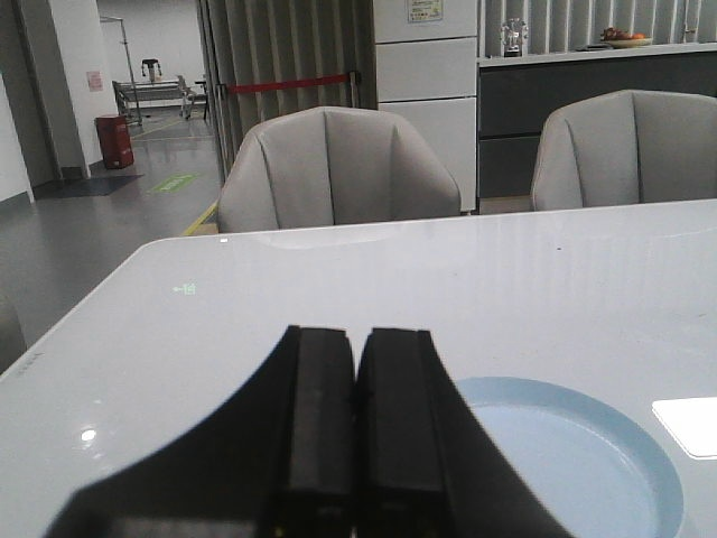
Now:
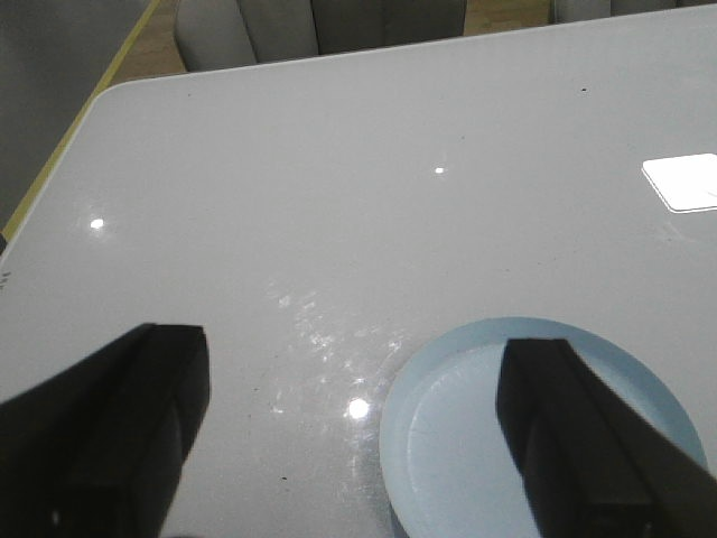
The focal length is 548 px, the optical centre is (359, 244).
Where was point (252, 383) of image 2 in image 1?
hidden
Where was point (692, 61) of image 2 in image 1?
[651, 234]
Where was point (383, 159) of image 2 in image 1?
[386, 286]
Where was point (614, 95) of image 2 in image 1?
[585, 253]
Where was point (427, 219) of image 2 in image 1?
[423, 324]
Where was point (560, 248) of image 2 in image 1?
[542, 345]
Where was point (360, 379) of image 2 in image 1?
hidden
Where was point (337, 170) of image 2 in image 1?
[346, 293]
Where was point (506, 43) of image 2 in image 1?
[493, 221]
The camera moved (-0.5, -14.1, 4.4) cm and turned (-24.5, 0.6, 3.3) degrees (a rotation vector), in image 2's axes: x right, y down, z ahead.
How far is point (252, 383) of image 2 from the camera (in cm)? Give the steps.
Match in image 1: hidden, so can't triangulate
Depth ≈ 40.2 cm
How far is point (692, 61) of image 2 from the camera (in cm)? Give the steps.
Match in image 1: (651, 234)
Lens distortion: small
Without the rotation = (651, 234) rotated by (24.5, -0.6, -3.3) degrees = (668, -37)
Parallax in y = -37 − 61 = -98 px
Pixels from centre = -37 − 244 = -281 px
Depth = (focal length × move down − pixels from centre × move ahead) ÷ parallax = (548 × (-14.1) − (-281) × 4.4) ÷ (-98) = (-7726.8 − (-1236.4)) ÷ (-98) = -6490.4 ÷ (-98) = 66.2 cm
